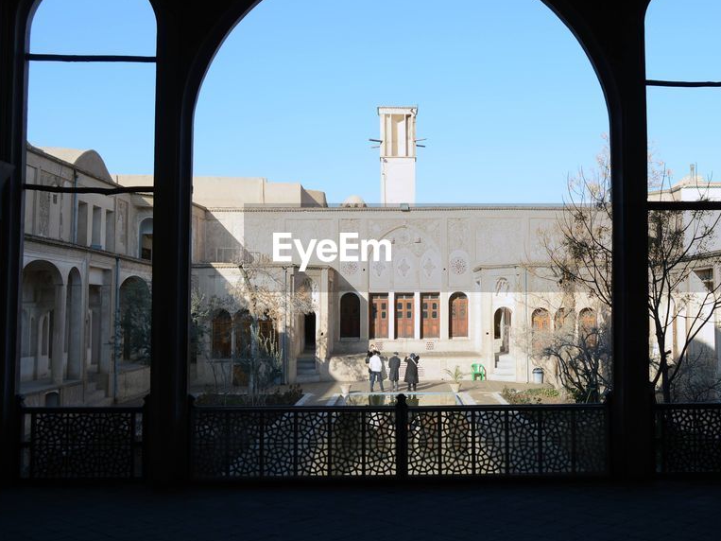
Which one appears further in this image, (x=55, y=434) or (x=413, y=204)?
(x=413, y=204)

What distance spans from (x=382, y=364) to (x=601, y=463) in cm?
1945

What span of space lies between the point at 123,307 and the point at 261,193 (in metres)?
15.0

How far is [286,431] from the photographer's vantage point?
304 inches

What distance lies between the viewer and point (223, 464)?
7.69 m

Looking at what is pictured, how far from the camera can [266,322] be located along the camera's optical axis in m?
28.0

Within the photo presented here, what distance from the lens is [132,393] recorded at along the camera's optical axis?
23016mm

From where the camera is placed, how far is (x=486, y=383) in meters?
25.2

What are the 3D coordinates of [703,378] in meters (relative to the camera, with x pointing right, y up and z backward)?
(6.07, -1.92, -14.07)

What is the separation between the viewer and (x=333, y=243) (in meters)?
34.0

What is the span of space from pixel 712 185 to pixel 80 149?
1792cm

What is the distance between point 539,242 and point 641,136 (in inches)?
984

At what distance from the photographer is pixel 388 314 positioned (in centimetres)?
3326

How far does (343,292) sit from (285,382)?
289 inches

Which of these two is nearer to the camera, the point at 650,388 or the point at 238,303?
the point at 650,388

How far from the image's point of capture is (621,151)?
294 inches

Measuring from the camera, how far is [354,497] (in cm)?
713

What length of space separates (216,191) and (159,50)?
30.1 m

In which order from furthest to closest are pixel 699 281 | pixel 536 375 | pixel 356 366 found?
1. pixel 356 366
2. pixel 536 375
3. pixel 699 281

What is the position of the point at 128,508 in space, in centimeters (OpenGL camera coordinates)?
(-188, -194, -689)

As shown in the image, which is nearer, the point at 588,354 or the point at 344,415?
the point at 344,415

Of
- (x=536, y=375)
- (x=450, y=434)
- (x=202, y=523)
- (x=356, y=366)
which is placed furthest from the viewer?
(x=356, y=366)

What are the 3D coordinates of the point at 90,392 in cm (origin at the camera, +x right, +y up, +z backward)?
(-674, -303, -2114)
